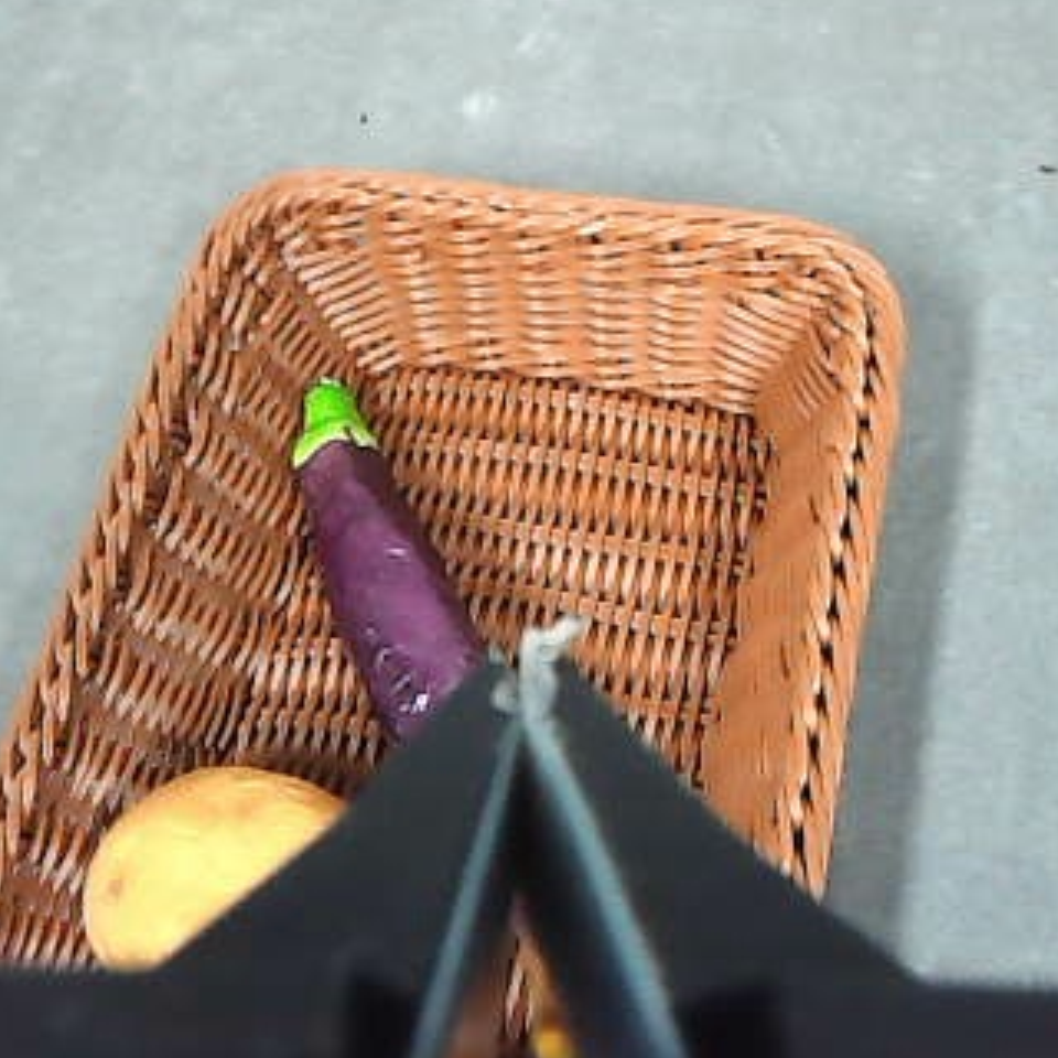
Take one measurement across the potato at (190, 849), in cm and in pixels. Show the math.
Actual size ≈ 5.6 cm
Edges: (87, 932), (283, 775)
Size in pixels = sqrt((283 - 87)^2 + (932 - 775)^2) = 251 px
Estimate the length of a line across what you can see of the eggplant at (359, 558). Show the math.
Actual size ≈ 2.7 cm
Edges: (325, 575), (418, 531)
Size in pixels = sqrt((418 - 325)^2 + (575 - 531)^2) = 103 px
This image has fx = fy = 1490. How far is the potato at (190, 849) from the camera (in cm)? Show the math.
Distance from the camera = focal length * actual size / size in pixels = 1490 * 5.6 / 251 = 33.2 cm
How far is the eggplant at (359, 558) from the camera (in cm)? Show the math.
Distance from the camera = focal length * actual size / size in pixels = 1490 * 2.7 / 103 = 39.1 cm
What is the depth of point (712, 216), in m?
0.396
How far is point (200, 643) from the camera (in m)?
0.398
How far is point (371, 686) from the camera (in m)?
0.372
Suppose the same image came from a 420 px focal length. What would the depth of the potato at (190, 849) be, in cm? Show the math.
Distance from the camera = focal length * actual size / size in pixels = 420 * 5.6 / 251 = 9.4 cm
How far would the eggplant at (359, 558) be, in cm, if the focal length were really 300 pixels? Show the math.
Distance from the camera = focal length * actual size / size in pixels = 300 * 2.7 / 103 = 7.9 cm
